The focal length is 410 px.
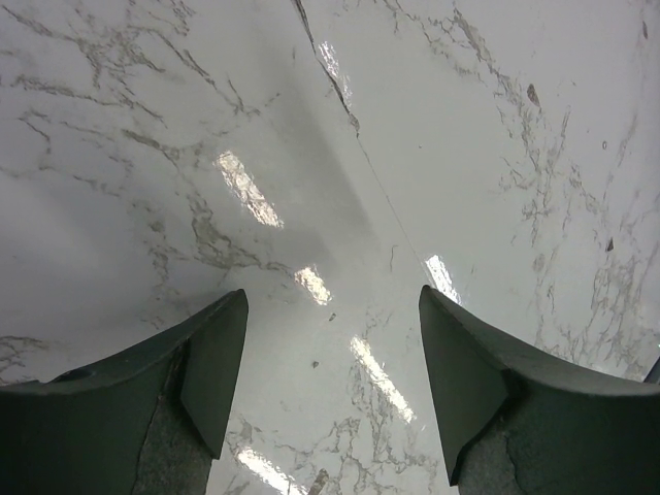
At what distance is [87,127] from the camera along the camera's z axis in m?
0.115

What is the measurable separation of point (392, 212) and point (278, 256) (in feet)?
0.191

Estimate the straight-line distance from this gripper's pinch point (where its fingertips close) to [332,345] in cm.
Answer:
4.3

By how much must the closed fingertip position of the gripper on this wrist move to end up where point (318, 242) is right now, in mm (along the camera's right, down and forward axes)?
(-6, -21, 18)

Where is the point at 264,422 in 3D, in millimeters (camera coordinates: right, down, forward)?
(-31, 75, 173)

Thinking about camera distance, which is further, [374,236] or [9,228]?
[374,236]

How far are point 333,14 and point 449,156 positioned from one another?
0.085m

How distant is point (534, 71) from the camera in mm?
218

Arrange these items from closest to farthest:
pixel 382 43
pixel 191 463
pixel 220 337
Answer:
pixel 191 463 < pixel 220 337 < pixel 382 43

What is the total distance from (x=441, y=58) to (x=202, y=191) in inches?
4.82

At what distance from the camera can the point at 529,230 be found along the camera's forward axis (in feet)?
0.819

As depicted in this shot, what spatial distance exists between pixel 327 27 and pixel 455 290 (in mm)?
146

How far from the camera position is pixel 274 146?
148 mm

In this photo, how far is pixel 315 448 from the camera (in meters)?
0.193

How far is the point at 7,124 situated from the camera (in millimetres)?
106

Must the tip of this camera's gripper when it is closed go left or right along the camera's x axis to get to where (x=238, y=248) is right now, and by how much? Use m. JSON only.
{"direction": "left", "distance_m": 0.034}

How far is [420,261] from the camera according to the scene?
0.665ft

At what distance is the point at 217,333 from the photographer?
11.2 centimetres

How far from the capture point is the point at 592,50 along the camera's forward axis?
24.3 centimetres

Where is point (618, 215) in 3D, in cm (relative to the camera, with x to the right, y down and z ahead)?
(22.1, -2.7, 31.2)

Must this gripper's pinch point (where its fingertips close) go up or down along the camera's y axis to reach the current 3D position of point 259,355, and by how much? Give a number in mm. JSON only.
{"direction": "down", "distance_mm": 25}

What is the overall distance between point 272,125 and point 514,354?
4.25 inches

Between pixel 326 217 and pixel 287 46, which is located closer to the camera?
pixel 287 46

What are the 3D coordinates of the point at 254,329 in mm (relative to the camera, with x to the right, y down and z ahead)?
(-32, 32, 160)

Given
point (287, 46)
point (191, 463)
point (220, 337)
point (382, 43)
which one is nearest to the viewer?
point (191, 463)

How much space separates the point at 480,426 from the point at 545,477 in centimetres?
2.5

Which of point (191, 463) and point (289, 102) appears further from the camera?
point (289, 102)
